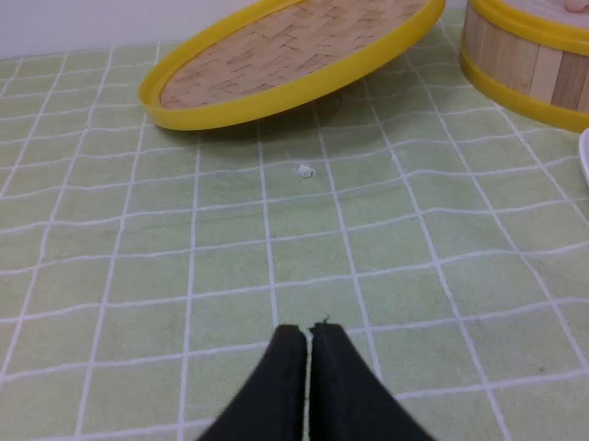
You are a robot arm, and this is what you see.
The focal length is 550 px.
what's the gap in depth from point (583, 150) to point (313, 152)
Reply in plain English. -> That's about 70 mm.
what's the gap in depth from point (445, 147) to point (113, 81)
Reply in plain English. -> That's about 129 mm.
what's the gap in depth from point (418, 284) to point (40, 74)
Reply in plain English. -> That's about 248 mm.
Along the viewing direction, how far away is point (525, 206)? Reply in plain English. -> 347 mm, roughly.
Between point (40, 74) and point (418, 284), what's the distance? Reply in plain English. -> Looks like 444 mm.
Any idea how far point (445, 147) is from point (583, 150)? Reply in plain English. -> My estimate is 91 mm.
